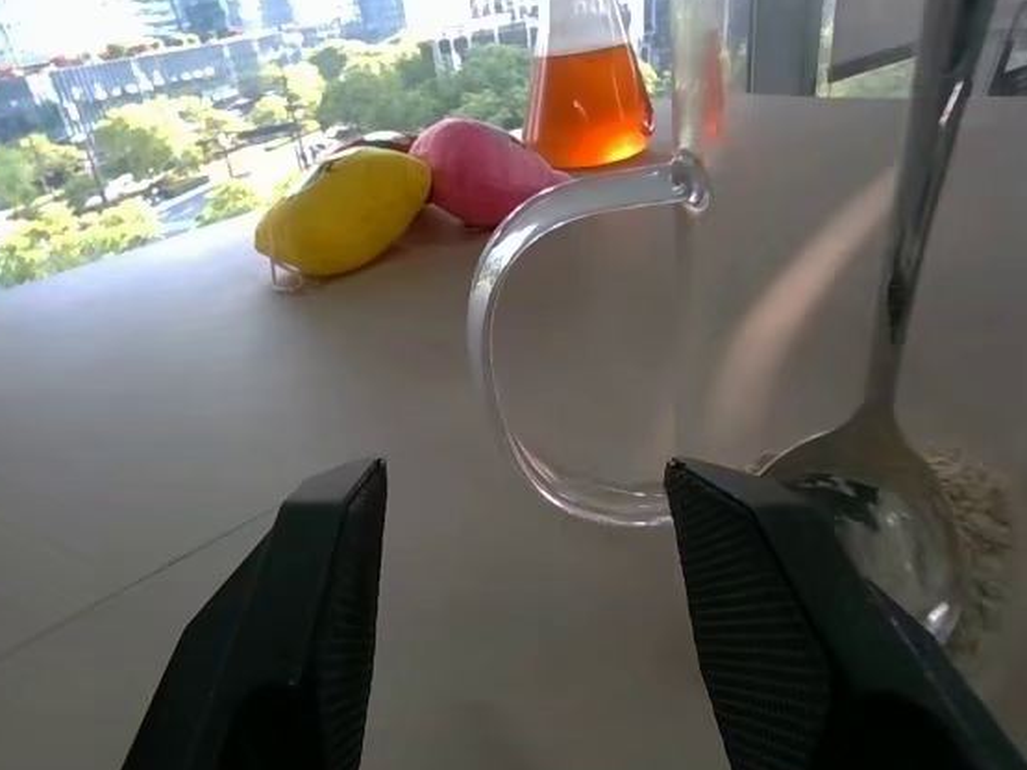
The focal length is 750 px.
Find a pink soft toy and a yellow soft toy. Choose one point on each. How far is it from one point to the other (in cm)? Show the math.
Pink soft toy: at (483, 173), depth ~ 37.0 cm
Yellow soft toy: at (335, 221), depth ~ 35.5 cm
Difference in the image plane ~ 7.6 cm
Depth difference = 37.0 - 35.5 = 1.5 cm
Straight-line distance = sqrt(difference in the image plane**2 + depth difference**2) = sqrt(7.6**2 + 1.5**2) = 7.7 cm
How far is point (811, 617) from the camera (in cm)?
6.4
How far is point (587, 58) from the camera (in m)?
0.445
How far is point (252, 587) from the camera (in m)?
0.070
